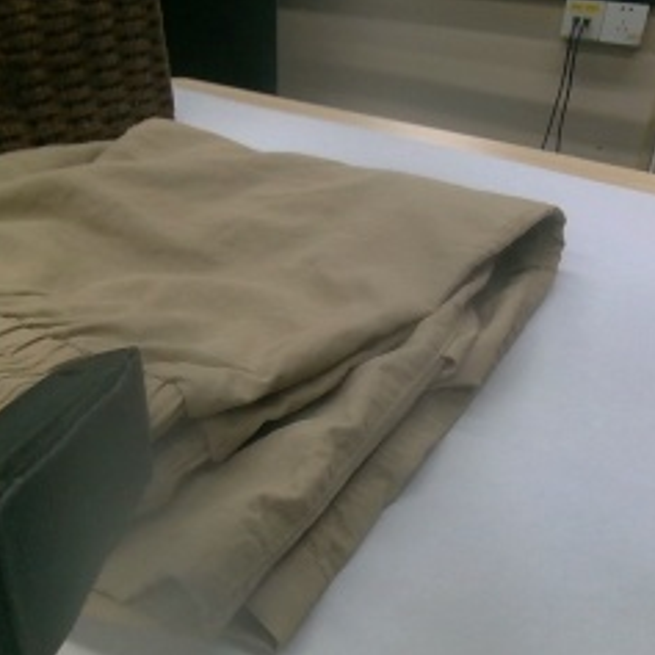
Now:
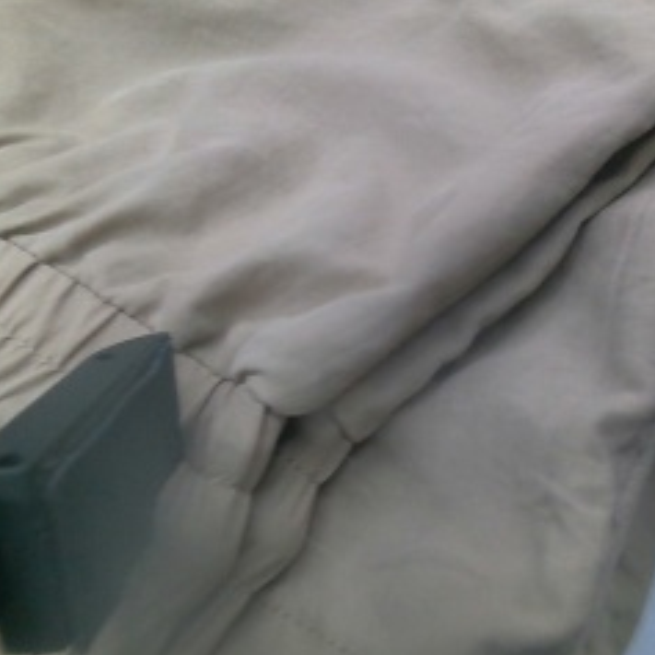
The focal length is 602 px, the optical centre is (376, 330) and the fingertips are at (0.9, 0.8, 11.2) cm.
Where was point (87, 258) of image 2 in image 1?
[75, 338]
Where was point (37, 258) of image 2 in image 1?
[45, 335]
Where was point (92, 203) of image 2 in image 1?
[82, 320]
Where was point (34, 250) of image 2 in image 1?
[44, 332]
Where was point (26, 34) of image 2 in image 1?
[52, 241]
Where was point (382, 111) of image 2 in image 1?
[260, 309]
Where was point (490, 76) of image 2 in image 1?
[321, 299]
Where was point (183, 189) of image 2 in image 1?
[139, 324]
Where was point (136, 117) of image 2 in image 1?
[113, 297]
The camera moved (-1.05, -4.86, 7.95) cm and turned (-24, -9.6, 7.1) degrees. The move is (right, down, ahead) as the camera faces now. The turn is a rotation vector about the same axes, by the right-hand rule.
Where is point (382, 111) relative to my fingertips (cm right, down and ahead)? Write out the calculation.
Match in image 1: (260, 309)
Lens distortion: small
With the camera's turn undone = (260, 309) rotated by (24, 9.6, -7.1) degrees = (338, 50)
Shift in y = 50 - 111 = -61 px
Pixels from centre = 50 - 330 = -280 px
Depth = (focal length · move down - pixels from centre · move ahead) / shift = (602 · (-4.86) - (-280) · 7.95) / (-61) = (-2925.72 - (-2226)) / (-61) = -699.72 / (-61) = 11.5 cm
Right of the camera = (x - centre x) · depth / focal length = (382 - 376) · 11.5 / 602 = 0.1 cm
Down from the camera = (y - centre y) · depth / focal length = (111 - 330) · 11.5 / 602 = -4.2 cm
Offset = (right, down, depth) - fingertips = (0.1, -4.2, 11.5) - (0.9, 0.8, 11.2) = (-0.8, -5.0, 0.3) cm
Between the fingers? no
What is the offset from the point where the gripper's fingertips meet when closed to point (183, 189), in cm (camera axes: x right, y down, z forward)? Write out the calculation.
Match in image 1: (139, 324)
Lens distortion: small
With the camera's turn undone = (139, 324) rotated by (24, 9.6, -7.1) degrees = (220, 88)
Shift in y = 88 - 189 = -101 px
Pixels from centre = 88 - 330 = -242 px
Depth = (focal length · move down - pixels from centre · move ahead) / shift = (602 · (-4.86) - (-242) · 7.95) / (-101) = (-2925.72 - (-1923.9)) / (-101) = -1001.82 / (-101) = 9.9 cm
Right of the camera = (x - centre x) · depth / focal length = (183 - 376) · 9.9 / 602 = -3.2 cm
Down from the camera = (y - centre y) · depth / focal length = (189 - 330) · 9.9 / 602 = -2.3 cm
Offset = (right, down, depth) - fingertips = (-3.2, -2.3, 9.9) - (0.9, 0.8, 11.2) = (-4.1, -3.1, -1.3) cm
Between the fingers? no
